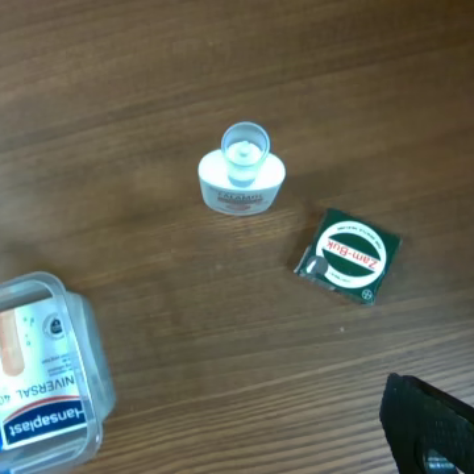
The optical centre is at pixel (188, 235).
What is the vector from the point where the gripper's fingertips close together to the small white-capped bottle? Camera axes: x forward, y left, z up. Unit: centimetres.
(19.1, -3.5, 7.8)
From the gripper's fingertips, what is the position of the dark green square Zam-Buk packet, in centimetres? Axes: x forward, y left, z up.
(26.2, -13.4, 1.8)
